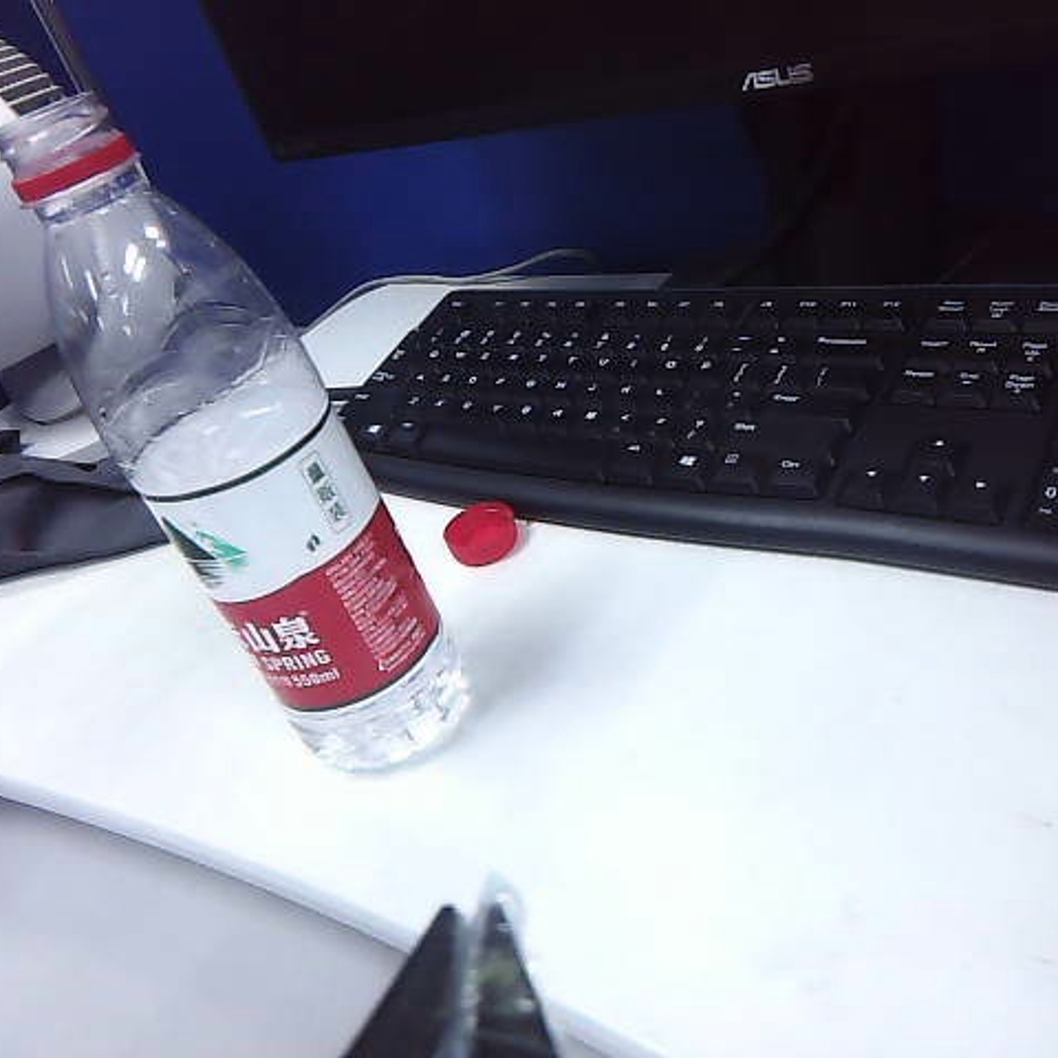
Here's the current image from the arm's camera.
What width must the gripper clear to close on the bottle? Around 0.060 metres.
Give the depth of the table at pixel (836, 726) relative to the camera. Around 0.319 metres.
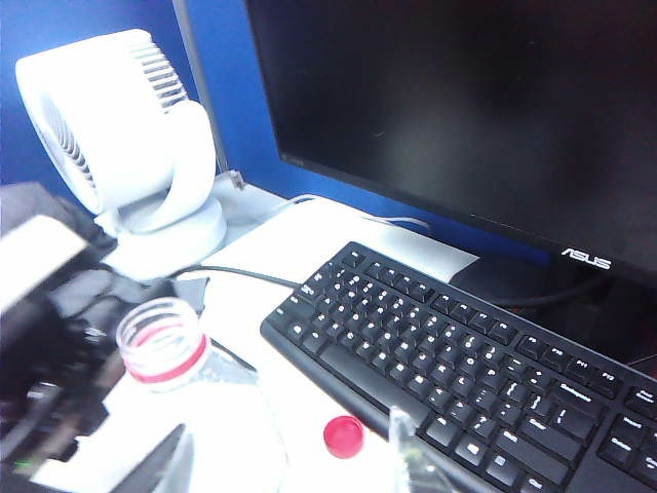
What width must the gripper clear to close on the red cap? Around 0.032 metres.
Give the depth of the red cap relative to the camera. Around 0.372 metres.
